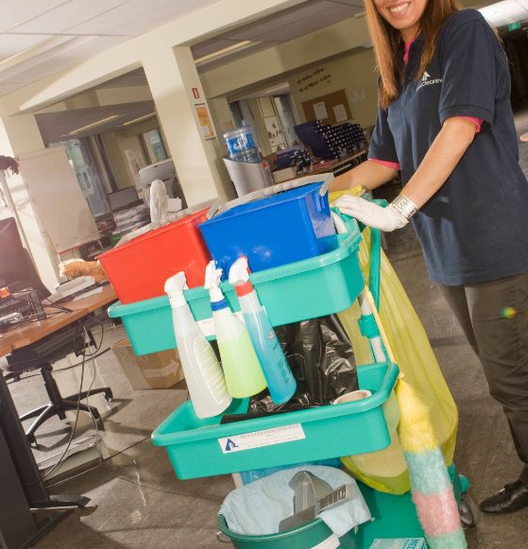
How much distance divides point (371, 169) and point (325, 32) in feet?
29.7

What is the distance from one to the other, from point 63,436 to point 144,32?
12.6ft

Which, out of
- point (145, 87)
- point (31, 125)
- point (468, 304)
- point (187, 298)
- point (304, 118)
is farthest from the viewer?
point (304, 118)

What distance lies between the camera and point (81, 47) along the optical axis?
5876 mm

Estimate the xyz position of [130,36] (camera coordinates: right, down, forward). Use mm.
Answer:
(-1203, -2142, 6138)

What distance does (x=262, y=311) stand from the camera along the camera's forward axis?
1.32 meters

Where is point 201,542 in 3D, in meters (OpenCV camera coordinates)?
(-0.22, 0.96, 2.38)

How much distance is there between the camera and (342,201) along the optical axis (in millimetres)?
1427

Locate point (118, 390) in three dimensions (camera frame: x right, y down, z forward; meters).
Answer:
(-1.03, 0.82, 4.71)

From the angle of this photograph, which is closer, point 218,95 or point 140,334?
point 140,334

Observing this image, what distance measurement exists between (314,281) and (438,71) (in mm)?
642

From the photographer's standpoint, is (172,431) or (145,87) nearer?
(172,431)

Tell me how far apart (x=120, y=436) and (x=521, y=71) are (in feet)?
93.1

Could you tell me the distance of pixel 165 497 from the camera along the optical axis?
9.39 feet

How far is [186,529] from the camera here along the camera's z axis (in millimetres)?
2515

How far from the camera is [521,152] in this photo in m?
10.1

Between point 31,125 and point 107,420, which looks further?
point 31,125

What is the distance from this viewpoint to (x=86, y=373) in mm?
5772

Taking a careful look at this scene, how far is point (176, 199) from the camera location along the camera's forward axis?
3260mm

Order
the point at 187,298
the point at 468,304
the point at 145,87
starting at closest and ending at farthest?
1. the point at 187,298
2. the point at 468,304
3. the point at 145,87

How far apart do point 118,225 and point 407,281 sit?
10.1 ft

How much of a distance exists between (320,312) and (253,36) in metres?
8.05

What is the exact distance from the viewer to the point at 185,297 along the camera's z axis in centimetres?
140
